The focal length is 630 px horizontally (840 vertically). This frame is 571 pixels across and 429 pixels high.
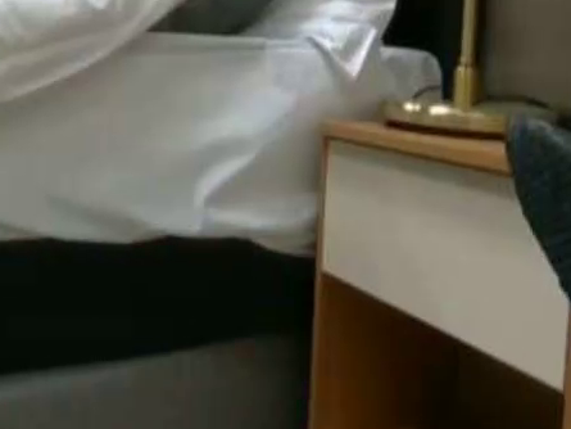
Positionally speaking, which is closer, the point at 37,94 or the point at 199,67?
the point at 37,94

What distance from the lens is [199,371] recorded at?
898 mm

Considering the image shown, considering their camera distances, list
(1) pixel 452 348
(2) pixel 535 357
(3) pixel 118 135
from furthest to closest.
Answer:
(1) pixel 452 348
(3) pixel 118 135
(2) pixel 535 357

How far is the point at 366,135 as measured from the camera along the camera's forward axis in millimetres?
802

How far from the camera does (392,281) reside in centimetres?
80.0

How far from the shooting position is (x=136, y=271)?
81.0 centimetres

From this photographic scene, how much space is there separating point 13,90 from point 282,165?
371 millimetres

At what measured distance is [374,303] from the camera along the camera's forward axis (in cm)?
95.6

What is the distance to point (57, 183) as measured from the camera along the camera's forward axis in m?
0.720

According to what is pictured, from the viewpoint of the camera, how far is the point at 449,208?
719 millimetres

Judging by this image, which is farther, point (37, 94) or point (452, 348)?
point (452, 348)

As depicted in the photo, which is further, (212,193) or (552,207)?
(212,193)

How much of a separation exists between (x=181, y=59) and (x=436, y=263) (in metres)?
0.367

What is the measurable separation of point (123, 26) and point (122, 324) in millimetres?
293

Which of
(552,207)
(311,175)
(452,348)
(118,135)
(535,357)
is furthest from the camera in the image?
(452,348)

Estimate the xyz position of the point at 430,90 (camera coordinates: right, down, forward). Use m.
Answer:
(0.228, -0.151, 1.038)

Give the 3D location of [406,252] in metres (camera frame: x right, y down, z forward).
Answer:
(0.139, 0.032, 0.775)

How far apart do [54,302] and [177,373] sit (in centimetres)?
19.8

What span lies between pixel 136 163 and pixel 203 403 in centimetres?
29.6

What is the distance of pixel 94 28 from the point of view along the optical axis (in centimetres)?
70.9

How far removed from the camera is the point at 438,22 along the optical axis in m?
1.092

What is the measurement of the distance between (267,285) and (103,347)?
0.250 meters

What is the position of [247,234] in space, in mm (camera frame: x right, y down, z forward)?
(-55, 20, 858)
